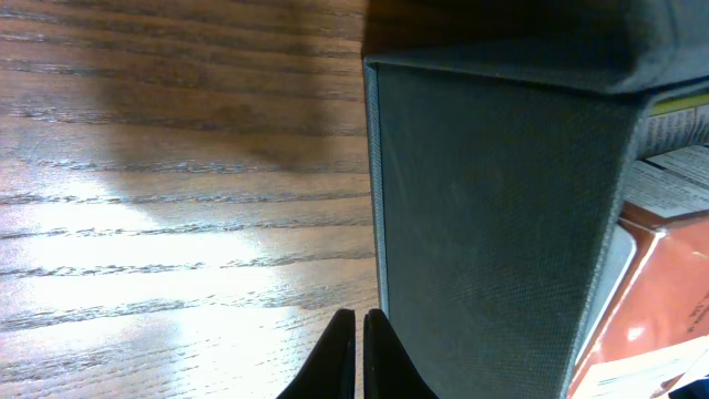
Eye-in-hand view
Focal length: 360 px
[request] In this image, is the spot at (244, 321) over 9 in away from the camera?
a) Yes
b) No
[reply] b)
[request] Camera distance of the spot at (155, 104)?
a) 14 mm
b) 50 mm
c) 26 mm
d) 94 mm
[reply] d)
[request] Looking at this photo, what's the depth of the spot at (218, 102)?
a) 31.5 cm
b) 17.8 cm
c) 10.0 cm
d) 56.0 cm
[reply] c)
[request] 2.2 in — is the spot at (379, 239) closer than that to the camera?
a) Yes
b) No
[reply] b)
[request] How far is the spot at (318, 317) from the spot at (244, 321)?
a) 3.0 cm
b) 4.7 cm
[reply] a)
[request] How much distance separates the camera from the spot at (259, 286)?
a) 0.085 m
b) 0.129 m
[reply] b)
